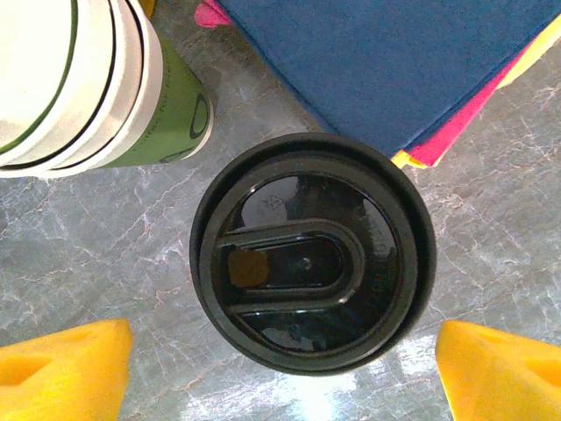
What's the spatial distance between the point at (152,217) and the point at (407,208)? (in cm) about 19.1 cm
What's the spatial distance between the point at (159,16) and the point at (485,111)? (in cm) about 22.6 cm
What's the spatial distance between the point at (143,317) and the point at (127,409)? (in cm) about 7.6 cm
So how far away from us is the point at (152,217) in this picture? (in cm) about 24.8 cm
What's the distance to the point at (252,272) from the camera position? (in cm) about 11.7 cm
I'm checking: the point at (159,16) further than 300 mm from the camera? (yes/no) no
